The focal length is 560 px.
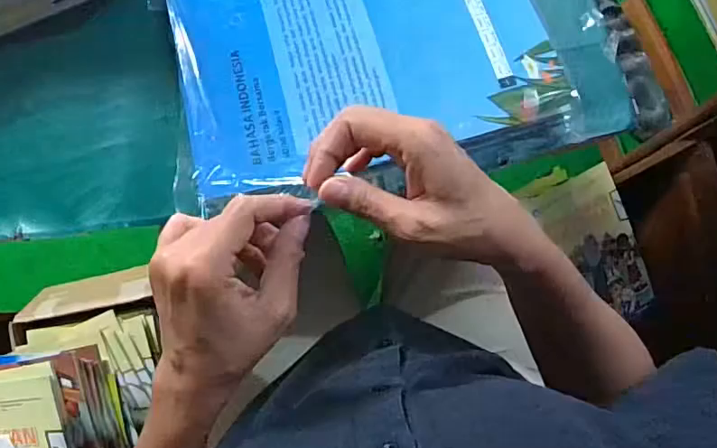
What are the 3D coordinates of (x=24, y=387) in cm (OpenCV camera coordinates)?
(-31.6, 17.8, 46.5)

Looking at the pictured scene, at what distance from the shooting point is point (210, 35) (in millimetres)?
406

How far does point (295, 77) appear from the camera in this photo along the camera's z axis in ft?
1.335

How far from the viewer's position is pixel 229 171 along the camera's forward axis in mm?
385

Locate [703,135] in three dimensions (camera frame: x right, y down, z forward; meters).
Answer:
(0.592, -0.108, 0.793)

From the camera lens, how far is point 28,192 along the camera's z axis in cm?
38.9

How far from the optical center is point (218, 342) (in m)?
0.285

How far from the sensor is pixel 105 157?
15.81 inches

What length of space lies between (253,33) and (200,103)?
0.075 m

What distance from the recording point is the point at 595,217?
96.7cm

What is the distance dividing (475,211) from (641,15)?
0.747m

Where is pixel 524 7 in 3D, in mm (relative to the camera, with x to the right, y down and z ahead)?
(147, -167, 422)

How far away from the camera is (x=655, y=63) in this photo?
80.7 cm

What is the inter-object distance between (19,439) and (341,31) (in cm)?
49.5

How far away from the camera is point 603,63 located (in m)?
0.426
